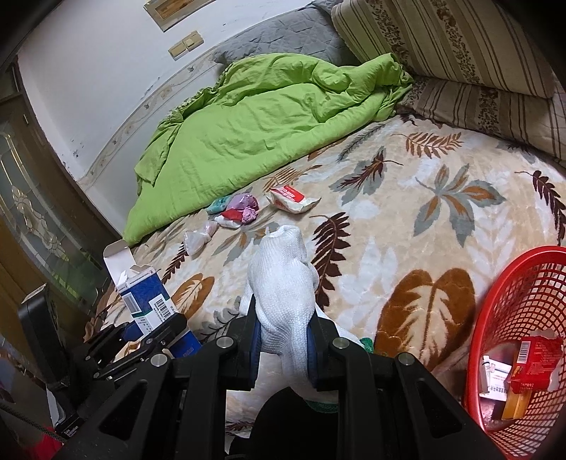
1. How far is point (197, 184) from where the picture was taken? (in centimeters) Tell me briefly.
About 66.8 centimetres from the camera.
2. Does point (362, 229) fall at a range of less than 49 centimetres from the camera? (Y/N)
Y
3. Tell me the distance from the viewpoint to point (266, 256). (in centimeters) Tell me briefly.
Approximately 10.8 centimetres.
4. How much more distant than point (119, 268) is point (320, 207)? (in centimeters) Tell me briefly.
18.5 centimetres.
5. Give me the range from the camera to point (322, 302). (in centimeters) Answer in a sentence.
It's roughly 22.5 centimetres from the lens.
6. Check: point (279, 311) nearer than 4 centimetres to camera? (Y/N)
N
